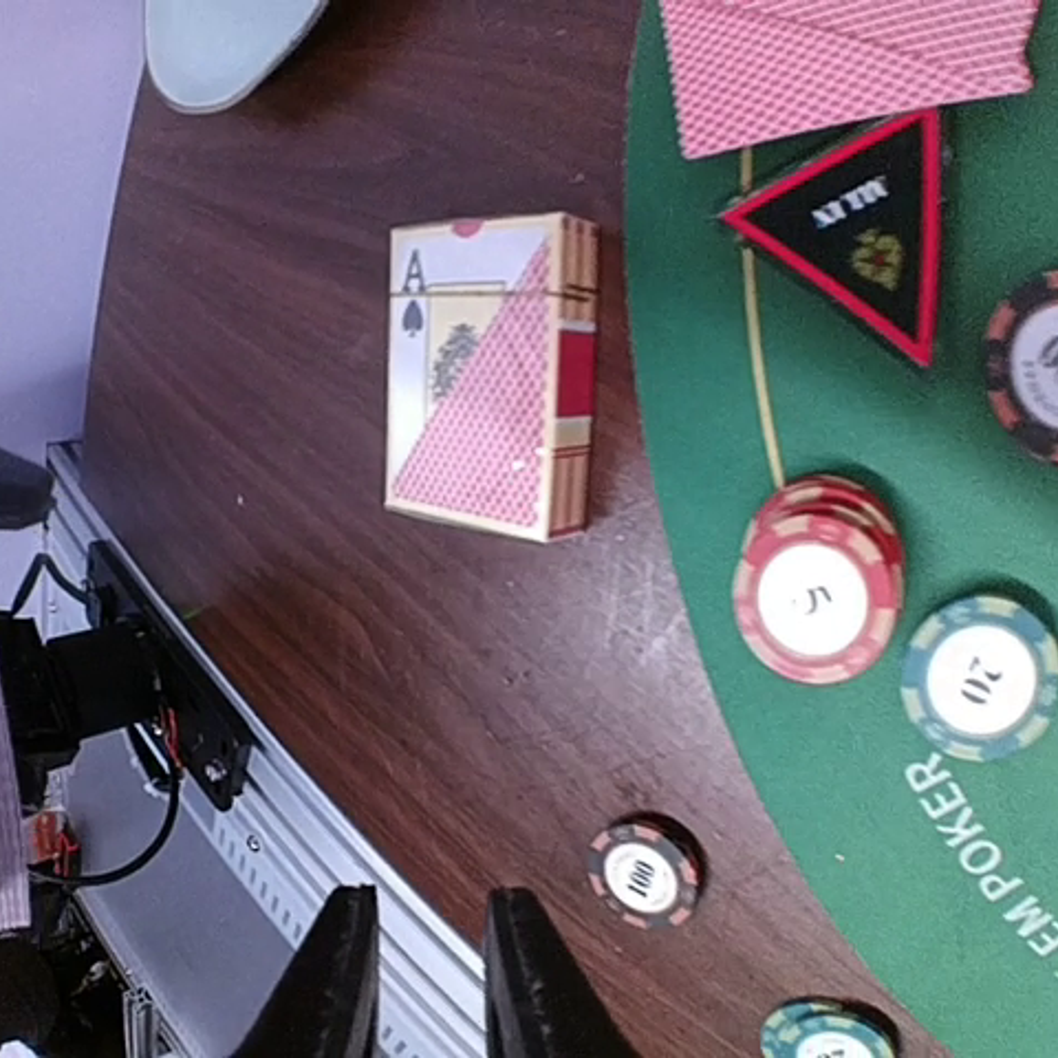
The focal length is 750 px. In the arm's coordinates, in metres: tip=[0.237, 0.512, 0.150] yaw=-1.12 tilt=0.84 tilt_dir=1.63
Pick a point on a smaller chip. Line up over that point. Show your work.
Smaller chip: pixel (644, 865)
Going straight down, the gripper lands at: (773, 680)
Error right in the picture ≈ -0.033 m
Error up in the picture ≈ -0.068 m
Picture right, in the arm's axes = (cos(yaw), sin(yaw)) = (cos(-1.12), sin(-1.12)) = (0.436, -0.900)
Picture up, in the arm's axes = (-sin(yaw), cos(yaw)) = (0.900, 0.436)
Move = error right × picture right + error up × picture up = -0.033 × (0.436, -0.900) + (-0.068) × (0.900, 0.436) = (-0.076, 0.000) m
New position = tip + move = (0.237, 0.512) + (-0.076, 0.000) = (0.161, 0.512) m
Length of the move = √((-0.076)² + 0.000²) = 0.076 m
Lined up before the move (within 0.02 m)? 0.076 ≥ 0.02, so no
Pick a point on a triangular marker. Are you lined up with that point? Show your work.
Triangular marker: pixel (851, 219)
Going straight down, the gripper lands at: (773, 680)
Error right in the picture ≈ 0.024 m
Error up in the picture ≈ 0.113 m
Picture right, in the arm's axes = (cos(yaw), sin(yaw)) = (cos(-1.12), sin(-1.12)) = (0.436, -0.900)
Picture up, in the arm's axes = (-sin(yaw), cos(yaw)) = (0.900, 0.436)
Move = error right × picture right + error up × picture up = 0.024 × (0.436, -0.900) + 0.113 × (0.900, 0.436) = (0.112, 0.028) m
New position = tip + move = (0.237, 0.512) + (0.112, 0.028) = (0.349, 0.540) m
Length of the move = √(0.112² + 0.028²) = 0.115 m
Lined up (within 0.02 m)? 0.115 ≥ 0.02, so no
